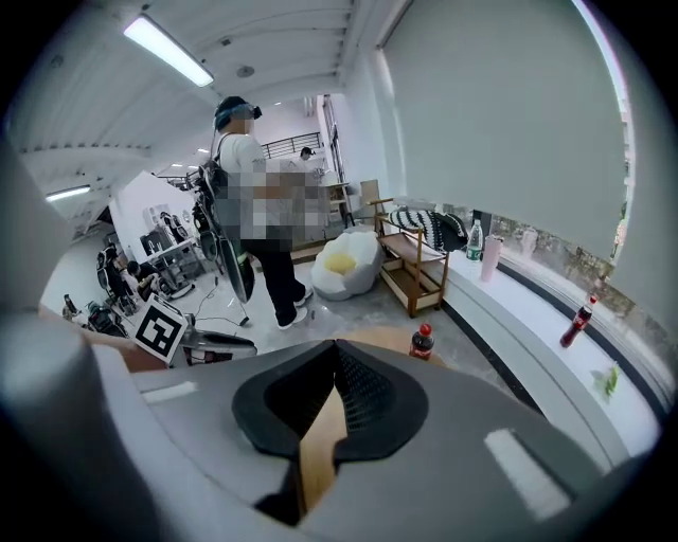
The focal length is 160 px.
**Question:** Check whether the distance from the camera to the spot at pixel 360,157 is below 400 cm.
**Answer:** yes

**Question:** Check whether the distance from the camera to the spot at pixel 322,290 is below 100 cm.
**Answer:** no

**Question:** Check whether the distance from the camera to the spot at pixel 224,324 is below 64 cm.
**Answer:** no

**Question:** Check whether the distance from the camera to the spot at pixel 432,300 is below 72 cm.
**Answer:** no

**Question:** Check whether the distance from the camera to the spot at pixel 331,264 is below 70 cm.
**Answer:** no

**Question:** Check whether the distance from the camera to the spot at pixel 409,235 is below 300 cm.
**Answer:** yes

